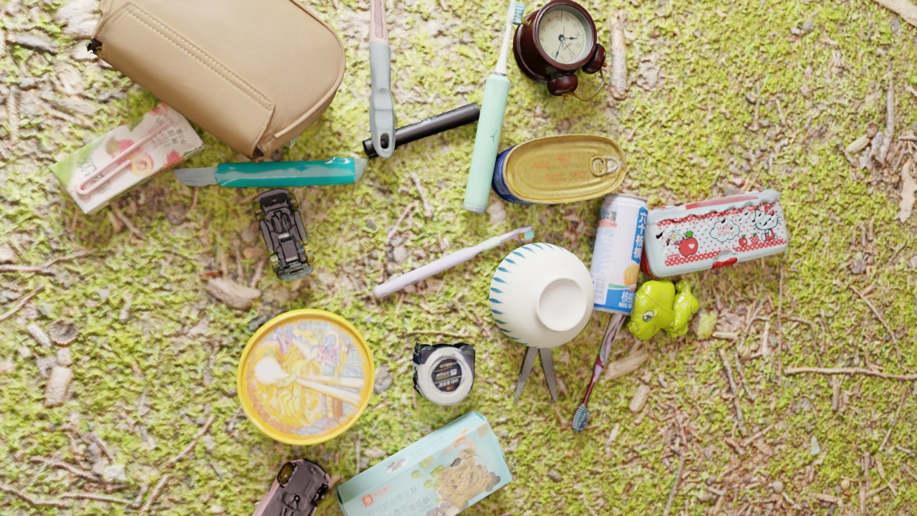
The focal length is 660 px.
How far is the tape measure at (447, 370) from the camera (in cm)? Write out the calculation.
Edge pixels: (445, 343), (445, 406)
Actual size across the line of sight ≈ 6.7 cm
Size in the image = 406 - 343 = 63 px
Distance from the camera = focal length · actual size / size in the image = 660 · 6.7 / 63 = 70.2 cm
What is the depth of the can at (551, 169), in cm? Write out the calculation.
Edge pixels: (493, 175), (626, 165)
Actual size across the line of sight ≈ 14.9 cm
Size in the image = √((626 - 493)² + (175 - 165)²) = 133 px
Distance from the camera = focal length · actual size / size in the image = 660 · 14.9 / 133 = 73.9 cm
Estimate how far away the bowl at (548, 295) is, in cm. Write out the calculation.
Edge pixels: (541, 242), (541, 348)
Actual size across the line of sight ≈ 11.4 cm
Size in the image = 348 - 242 = 106 px
Distance from the camera = focal length · actual size / size in the image = 660 · 11.4 / 106 = 71.0 cm
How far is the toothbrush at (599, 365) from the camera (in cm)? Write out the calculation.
Edge pixels: (620, 313), (576, 432)
Actual size across the line of sight ≈ 14.9 cm
Size in the image = √((620 - 576)² + (432 - 313)²) = 127 px
Distance from the camera = focal length · actual size / size in the image = 660 · 14.9 / 127 = 77.4 cm
